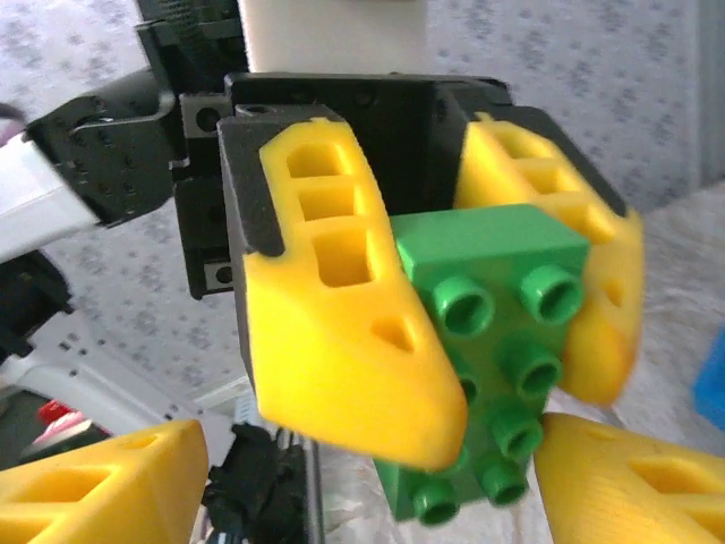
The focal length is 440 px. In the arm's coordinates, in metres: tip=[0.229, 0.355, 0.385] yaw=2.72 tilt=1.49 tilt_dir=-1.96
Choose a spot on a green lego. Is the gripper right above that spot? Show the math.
Green lego: pixel (494, 272)
Where the gripper would land: (369, 440)
Gap right in the picture: about 0.034 m
Gap up in the picture: about -0.005 m (measured in the arm's xy plane; from this camera angle, the point appears above the landing spot)
Picture right, in the arm's axes = (cos(yaw), sin(yaw)) = (cos(2.72), sin(2.72)) = (-0.912, 0.409)
Picture up, in the arm's axes = (-sin(yaw), cos(yaw)) = (-0.409, -0.912)
Move = gap right * picture right + gap up * picture up = 0.034 * (-0.912, 0.409) + (-0.005) * (-0.409, -0.912) = (-0.029, 0.018) m
Goal = tip + move = (0.229, 0.355) + (-0.029, 0.018) = (0.200, 0.373) m
Distance to move = sqrt((-0.029)^2 + 0.018^2) = 0.034 m
Lined up (within 0.02 m)? 0.034 >= 0.02, so no
